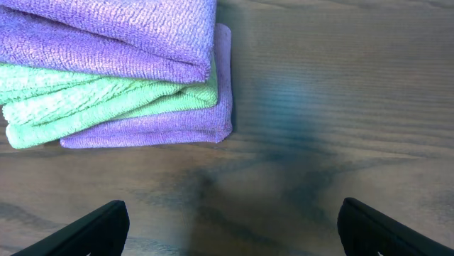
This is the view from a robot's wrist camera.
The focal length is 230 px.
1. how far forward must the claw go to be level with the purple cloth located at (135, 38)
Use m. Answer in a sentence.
The along-axis distance from the fingertips to the purple cloth located at (135, 38) works out to 0.056 m.
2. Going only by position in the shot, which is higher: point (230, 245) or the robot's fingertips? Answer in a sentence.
The robot's fingertips are higher in the shot.
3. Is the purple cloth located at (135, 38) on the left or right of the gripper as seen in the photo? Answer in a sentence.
In this image, the purple cloth located at (135, 38) sits on the gripper's left.
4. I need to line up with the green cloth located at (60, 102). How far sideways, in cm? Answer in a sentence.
The arm's lateral step to align the jaws with the green cloth located at (60, 102) is 11.0 cm to the left.
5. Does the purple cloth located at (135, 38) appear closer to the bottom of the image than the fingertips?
No.
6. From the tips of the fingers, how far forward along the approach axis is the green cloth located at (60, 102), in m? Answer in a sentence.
In the gripper's forward direction, the gap from the tips to the green cloth located at (60, 102) measures 0.072 m.
